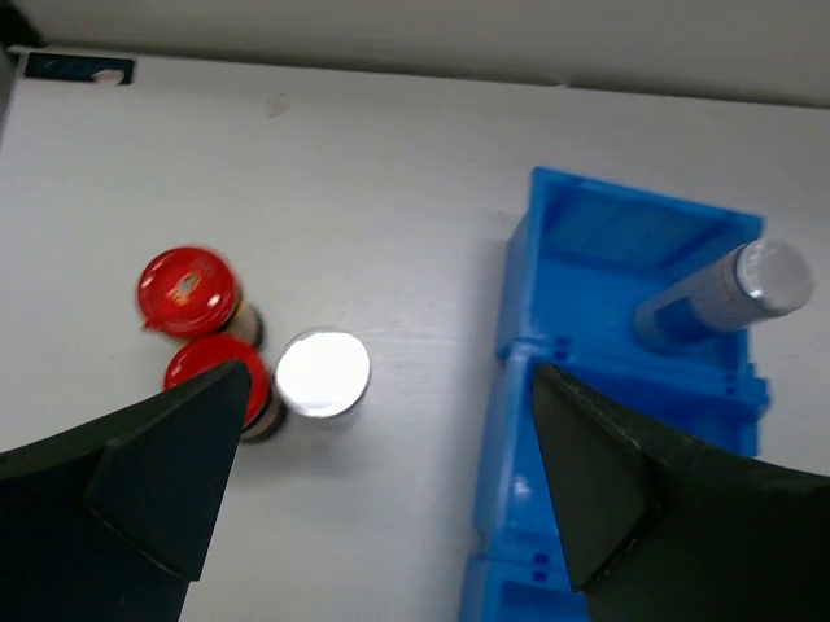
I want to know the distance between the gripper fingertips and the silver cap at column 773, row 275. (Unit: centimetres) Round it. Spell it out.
Thirty-five centimetres

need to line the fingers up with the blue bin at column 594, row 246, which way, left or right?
Right

